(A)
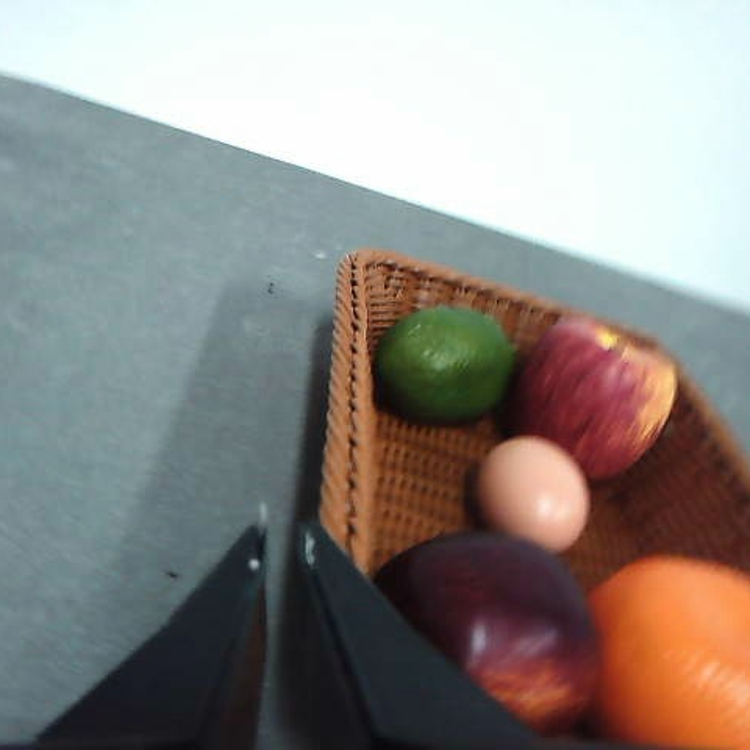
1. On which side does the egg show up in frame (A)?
right
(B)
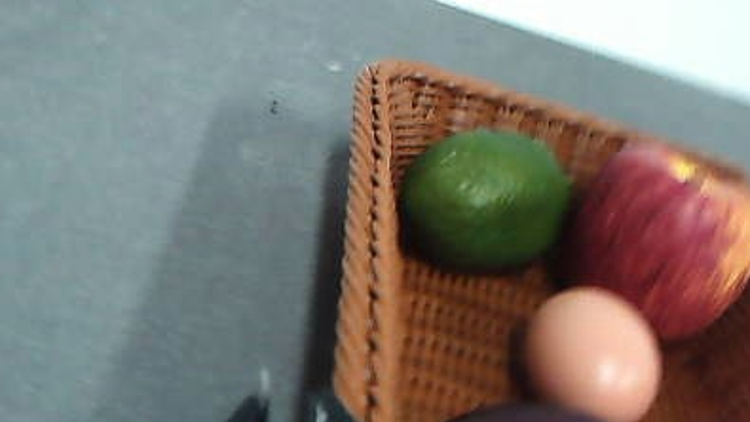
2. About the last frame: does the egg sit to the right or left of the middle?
right
